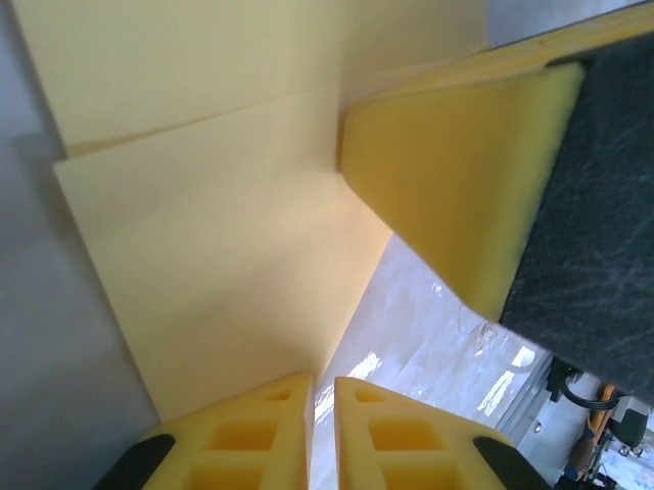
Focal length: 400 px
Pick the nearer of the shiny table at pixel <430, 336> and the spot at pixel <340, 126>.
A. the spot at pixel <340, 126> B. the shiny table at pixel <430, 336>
A
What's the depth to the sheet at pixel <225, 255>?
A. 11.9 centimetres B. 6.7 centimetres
B
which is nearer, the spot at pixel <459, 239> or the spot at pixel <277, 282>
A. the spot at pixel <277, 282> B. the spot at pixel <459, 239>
B
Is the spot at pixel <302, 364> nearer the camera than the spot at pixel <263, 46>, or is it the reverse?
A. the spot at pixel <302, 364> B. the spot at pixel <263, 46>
B
